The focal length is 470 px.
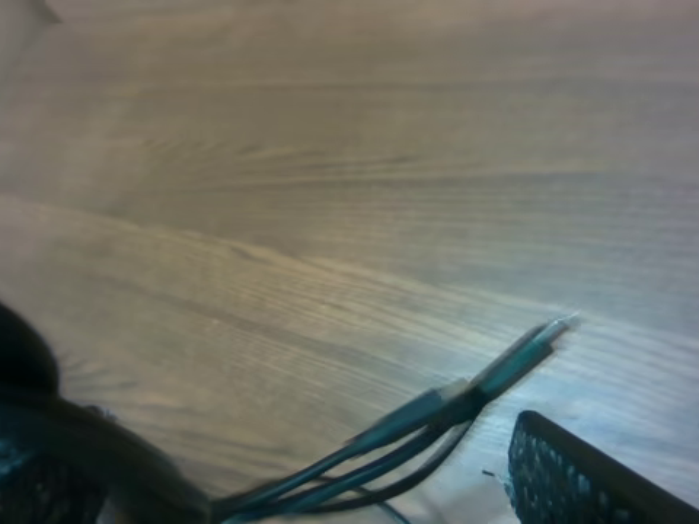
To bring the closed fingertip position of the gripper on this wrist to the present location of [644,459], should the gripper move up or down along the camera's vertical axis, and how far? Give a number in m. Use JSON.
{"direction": "down", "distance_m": 0.087}

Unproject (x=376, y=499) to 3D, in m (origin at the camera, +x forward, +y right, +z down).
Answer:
(0.337, 0.019, 0.169)

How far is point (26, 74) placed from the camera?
0.832 m

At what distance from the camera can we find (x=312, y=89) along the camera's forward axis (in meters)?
0.547

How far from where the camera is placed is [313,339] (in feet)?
1.337

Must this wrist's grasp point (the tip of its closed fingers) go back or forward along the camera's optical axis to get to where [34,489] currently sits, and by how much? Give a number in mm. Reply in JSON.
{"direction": "back", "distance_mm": 30}

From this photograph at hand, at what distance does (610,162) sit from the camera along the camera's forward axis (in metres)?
0.390

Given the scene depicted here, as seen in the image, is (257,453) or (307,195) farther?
(307,195)

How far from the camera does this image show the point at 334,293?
42.0 cm

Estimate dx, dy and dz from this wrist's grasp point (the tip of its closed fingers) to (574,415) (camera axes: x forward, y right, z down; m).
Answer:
(0.227, 0.155, 0.068)

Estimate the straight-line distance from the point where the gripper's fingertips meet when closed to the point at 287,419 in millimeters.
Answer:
307

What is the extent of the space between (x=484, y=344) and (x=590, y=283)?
88 millimetres

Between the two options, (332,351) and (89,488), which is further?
(332,351)

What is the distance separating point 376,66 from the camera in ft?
1.735

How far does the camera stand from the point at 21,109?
30.65 inches

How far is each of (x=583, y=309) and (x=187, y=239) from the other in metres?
0.386

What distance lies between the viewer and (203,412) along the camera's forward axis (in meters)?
0.411

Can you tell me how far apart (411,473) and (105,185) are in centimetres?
51.6

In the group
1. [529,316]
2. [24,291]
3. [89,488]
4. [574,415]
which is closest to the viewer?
[89,488]

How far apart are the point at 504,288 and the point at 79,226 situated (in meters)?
0.516

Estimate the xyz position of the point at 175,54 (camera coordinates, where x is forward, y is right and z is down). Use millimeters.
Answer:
(684, -259, -309)

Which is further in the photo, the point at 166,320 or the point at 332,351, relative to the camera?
the point at 166,320

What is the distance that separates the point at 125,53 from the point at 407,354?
2.232 ft

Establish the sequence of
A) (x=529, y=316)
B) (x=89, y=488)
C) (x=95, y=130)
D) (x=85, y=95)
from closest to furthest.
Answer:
(x=89, y=488), (x=529, y=316), (x=95, y=130), (x=85, y=95)

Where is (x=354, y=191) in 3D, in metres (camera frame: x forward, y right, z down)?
(0.463, 0.004, -0.069)

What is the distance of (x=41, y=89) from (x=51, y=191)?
27.4cm

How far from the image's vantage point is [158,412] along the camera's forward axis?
1.397ft
